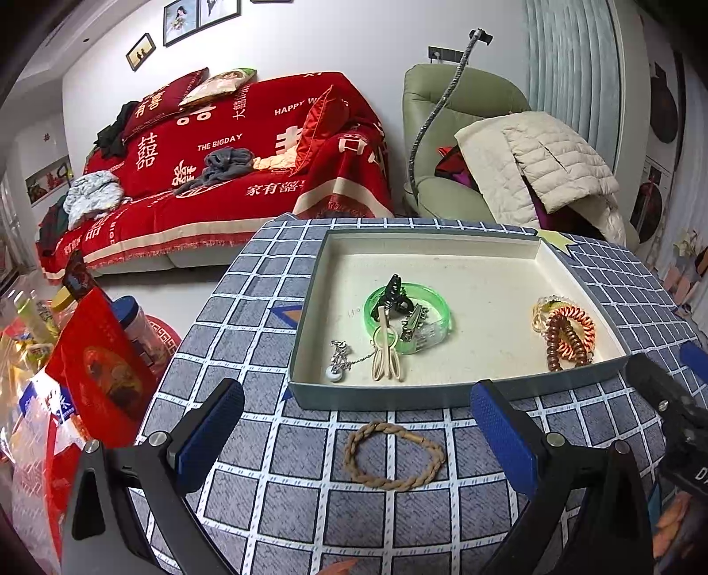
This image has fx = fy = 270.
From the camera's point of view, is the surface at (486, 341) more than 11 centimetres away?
yes

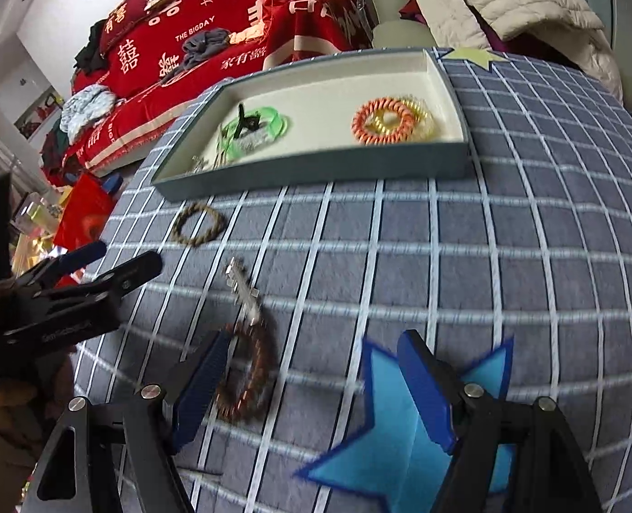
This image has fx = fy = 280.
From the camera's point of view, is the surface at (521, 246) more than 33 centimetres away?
no

